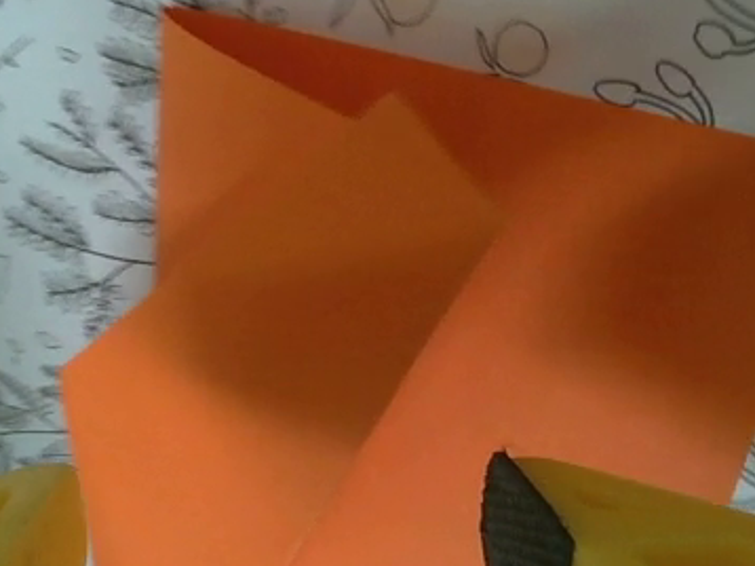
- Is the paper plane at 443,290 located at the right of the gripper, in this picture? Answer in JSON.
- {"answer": true}
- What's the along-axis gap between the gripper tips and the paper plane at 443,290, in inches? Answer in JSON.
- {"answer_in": 0.8}
